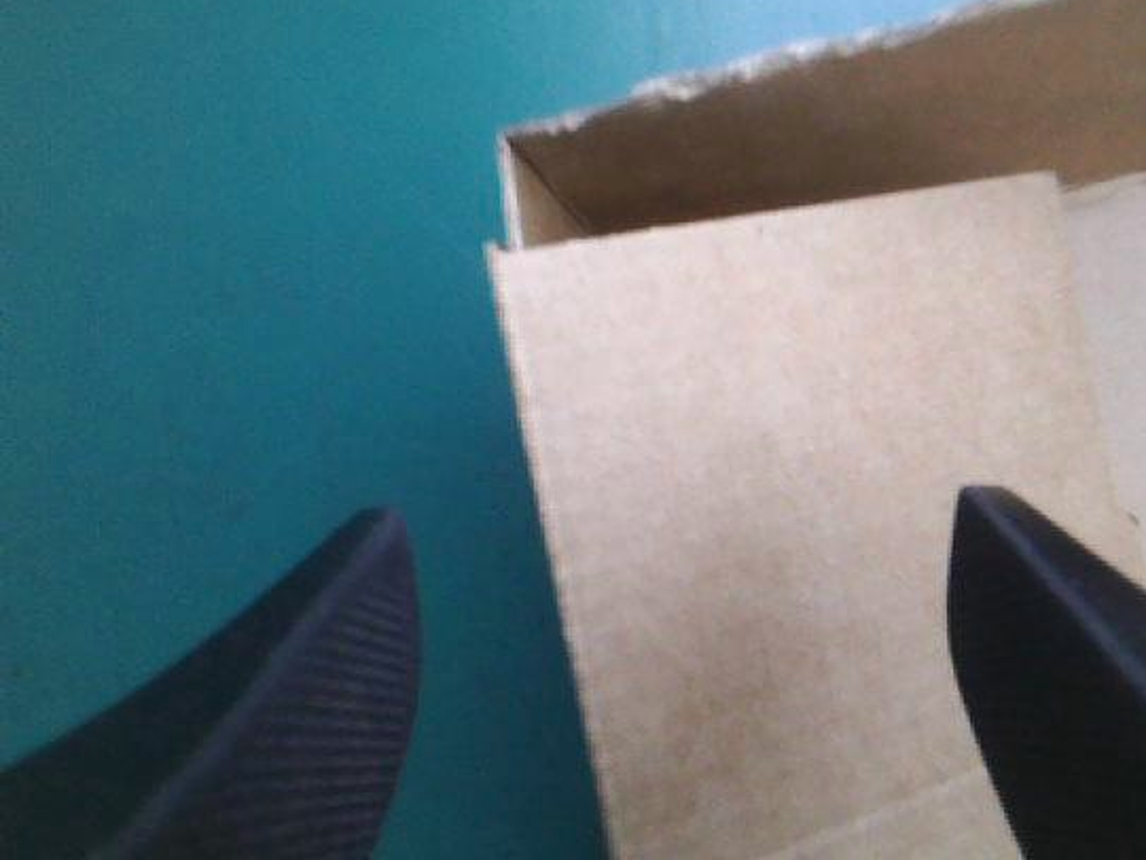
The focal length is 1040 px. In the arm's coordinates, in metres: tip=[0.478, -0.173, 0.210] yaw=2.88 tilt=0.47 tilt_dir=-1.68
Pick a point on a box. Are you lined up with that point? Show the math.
Box: pixel (820, 287)
Spot straight below the gripper: (694, 548)
Gap right in the image ≈ 0.019 m
Gap up in the image ≈ 0.036 m
Image right, in the arm's axes = (cos(yaw), sin(yaw)) = (cos(2.88), sin(2.88)) = (-0.966, 0.259)
Image up, in the arm's axes = (-sin(yaw), cos(yaw)) = (-0.259, -0.966)
Move = gap right × image right + gap up × image up = 0.019 × (-0.966, 0.259) + 0.036 × (-0.259, -0.966) = (-0.028, -0.030) m
New position = tip + move = (0.478, -0.173) + (-0.028, -0.030) = (0.450, -0.203) m
Length of the move = √((-0.028)² + (-0.030)²) = 0.041 m
Lined up (within 0.02 m)? 0.041 ≥ 0.02, so no
